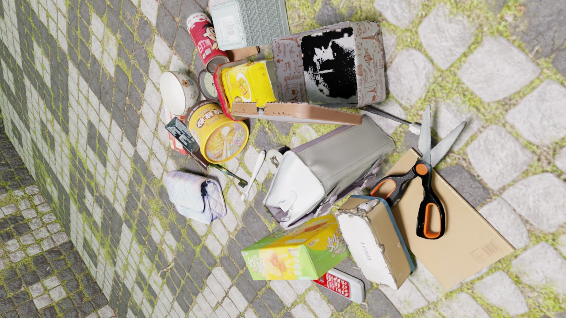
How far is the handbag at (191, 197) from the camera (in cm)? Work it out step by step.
Opposite edges: (166, 188), (225, 205)
Real size: about 17.5 cm
Size in the image = sqrt((225 - 166)^2 + (205 - 188)^2) = 61 px
Focal length: about 410 px
Depth = focal length * real size / size in the image = 410 * 17.5 / 61 = 117.6 cm
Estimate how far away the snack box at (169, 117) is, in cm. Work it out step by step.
Opposite edges: (164, 104), (187, 154)
Real size: about 15.4 cm
Size in the image = sqrt((187 - 164)^2 + (154 - 104)^2) = 55 px
Depth = focal length * real size / size in the image = 410 * 15.4 / 55 = 114.8 cm
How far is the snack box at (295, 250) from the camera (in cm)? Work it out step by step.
Opposite edges: (250, 275), (342, 236)
Real size: about 20.0 cm
Size in the image = sqrt((342 - 250)^2 + (275 - 236)^2) = 100 px
Depth = focal length * real size / size in the image = 410 * 20.0 / 100 = 82.0 cm
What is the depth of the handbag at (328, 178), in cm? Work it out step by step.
Opposite edges: (267, 209), (383, 130)
Real size: about 23.0 cm
Size in the image = sqrt((383 - 267)^2 + (209 - 130)^2) = 140 px
Depth = focal length * real size / size in the image = 410 * 23.0 / 140 = 67.4 cm
